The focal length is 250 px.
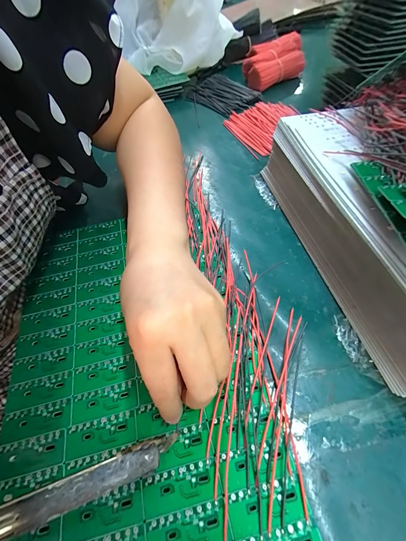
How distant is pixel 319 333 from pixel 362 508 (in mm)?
107

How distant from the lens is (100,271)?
250 mm

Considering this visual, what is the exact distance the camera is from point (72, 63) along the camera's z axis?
0.186 m

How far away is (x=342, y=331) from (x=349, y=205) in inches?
4.12

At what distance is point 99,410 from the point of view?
0.178 m

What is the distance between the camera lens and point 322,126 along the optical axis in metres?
0.261

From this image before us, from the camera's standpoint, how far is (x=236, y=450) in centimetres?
16.0

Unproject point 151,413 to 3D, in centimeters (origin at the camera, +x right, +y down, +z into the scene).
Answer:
(-3.7, 10.1, 17.5)

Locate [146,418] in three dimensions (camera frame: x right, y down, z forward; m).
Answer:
(-0.040, 0.104, 0.174)

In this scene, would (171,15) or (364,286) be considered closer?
(364,286)

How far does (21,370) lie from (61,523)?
0.106 m

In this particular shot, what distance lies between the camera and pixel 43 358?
202mm

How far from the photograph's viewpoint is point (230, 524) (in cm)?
14.2

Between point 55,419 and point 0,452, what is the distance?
35 mm

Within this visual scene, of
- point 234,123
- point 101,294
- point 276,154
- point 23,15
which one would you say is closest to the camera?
point 23,15

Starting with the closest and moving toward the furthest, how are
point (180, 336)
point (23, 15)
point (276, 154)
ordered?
1. point (180, 336)
2. point (23, 15)
3. point (276, 154)

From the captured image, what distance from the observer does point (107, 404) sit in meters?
0.180

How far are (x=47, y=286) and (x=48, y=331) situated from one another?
1.98 inches

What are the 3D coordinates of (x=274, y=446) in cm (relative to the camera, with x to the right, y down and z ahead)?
(4.6, 11.5, 16.1)

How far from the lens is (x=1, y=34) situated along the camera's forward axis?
0.144m

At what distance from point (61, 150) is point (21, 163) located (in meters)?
0.038

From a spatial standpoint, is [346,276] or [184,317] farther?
[346,276]

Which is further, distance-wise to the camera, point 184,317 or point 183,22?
point 183,22
